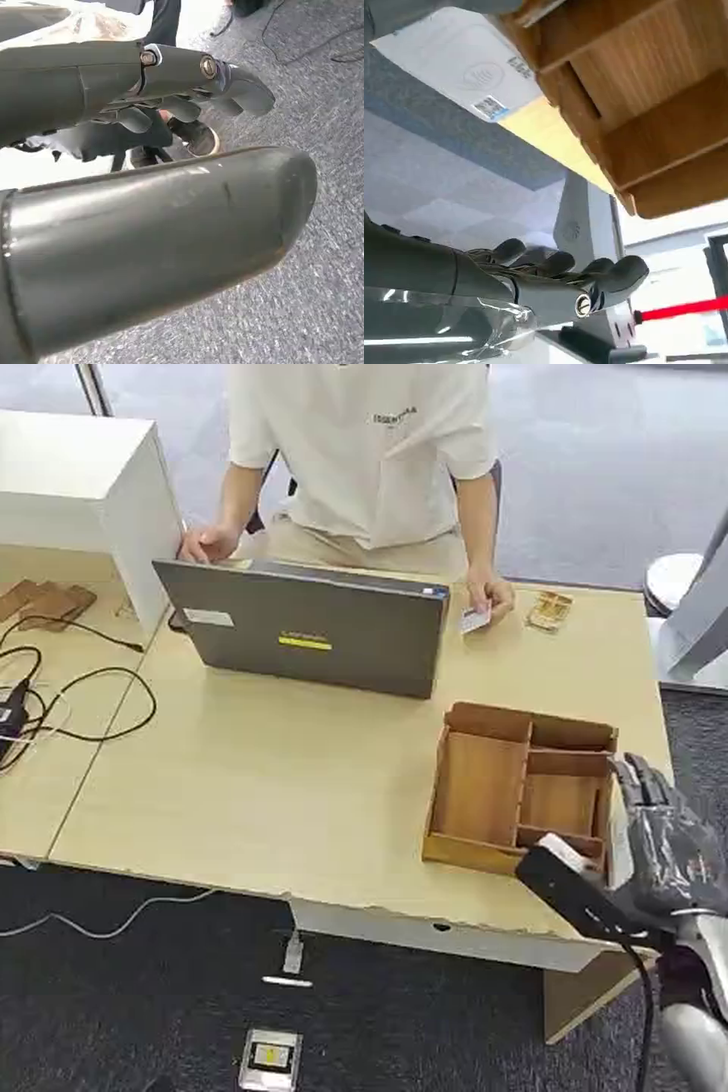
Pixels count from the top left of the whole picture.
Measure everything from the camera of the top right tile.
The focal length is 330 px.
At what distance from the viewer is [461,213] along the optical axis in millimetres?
2687

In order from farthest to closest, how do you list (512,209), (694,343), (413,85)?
(694,343)
(512,209)
(413,85)

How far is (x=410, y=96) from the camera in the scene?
1442mm

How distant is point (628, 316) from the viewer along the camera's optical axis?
1.363 m

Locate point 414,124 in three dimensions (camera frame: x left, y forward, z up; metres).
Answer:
(0.640, 1.623, 0.283)

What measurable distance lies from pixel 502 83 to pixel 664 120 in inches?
5.11

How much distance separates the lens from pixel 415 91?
141.6cm

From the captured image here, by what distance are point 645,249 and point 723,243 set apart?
866 millimetres

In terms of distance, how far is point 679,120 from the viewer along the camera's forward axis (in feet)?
0.734

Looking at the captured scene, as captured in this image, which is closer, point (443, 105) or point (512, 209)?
point (443, 105)

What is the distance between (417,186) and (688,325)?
3.278 meters

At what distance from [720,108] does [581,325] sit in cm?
121.9

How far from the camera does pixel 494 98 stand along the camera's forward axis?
28.1cm

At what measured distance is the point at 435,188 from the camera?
2264 millimetres

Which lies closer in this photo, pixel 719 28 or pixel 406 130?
pixel 719 28

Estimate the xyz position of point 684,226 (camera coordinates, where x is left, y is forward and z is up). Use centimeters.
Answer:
(-152.9, 353.4, -49.6)

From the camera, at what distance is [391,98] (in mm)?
1454
